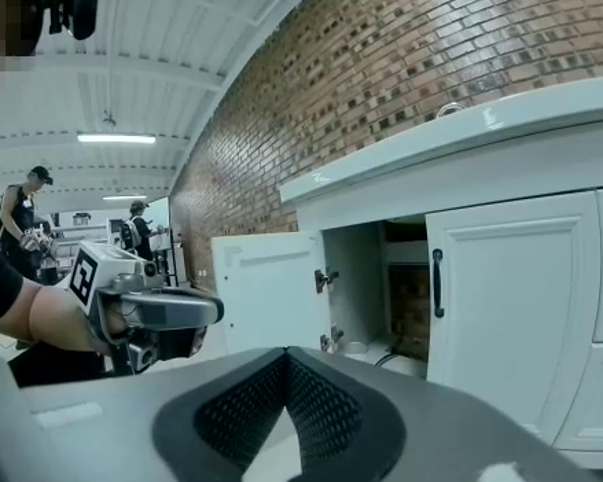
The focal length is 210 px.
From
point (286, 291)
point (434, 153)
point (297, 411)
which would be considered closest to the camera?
point (297, 411)

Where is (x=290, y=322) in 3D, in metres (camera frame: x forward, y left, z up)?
(0.468, 0.025, -0.191)

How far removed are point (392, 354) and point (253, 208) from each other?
1419 millimetres

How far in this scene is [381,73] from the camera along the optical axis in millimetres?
781

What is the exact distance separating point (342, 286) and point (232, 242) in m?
0.37

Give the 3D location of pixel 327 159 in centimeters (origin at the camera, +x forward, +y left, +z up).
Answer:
(106.9, -14.2, 43.2)

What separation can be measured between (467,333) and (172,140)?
3.97m

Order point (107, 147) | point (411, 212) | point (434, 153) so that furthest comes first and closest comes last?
point (107, 147)
point (411, 212)
point (434, 153)

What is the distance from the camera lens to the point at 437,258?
0.33 meters

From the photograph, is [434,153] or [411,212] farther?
[411,212]

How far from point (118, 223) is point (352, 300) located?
16.135ft

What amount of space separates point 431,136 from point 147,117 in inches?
139.12

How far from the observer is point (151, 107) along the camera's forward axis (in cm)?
215.0

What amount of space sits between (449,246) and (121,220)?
201.36 inches

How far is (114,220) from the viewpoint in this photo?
3.40 metres

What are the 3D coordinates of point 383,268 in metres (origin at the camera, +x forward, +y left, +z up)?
(0.836, -0.344, -0.113)

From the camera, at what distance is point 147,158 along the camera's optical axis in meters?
3.18

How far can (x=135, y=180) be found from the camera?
3.48 m

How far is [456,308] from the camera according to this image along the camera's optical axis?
31.5 centimetres

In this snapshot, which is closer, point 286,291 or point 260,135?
point 286,291

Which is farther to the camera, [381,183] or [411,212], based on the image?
[381,183]

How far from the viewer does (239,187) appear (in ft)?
5.98

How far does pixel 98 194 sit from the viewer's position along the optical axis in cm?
331.6
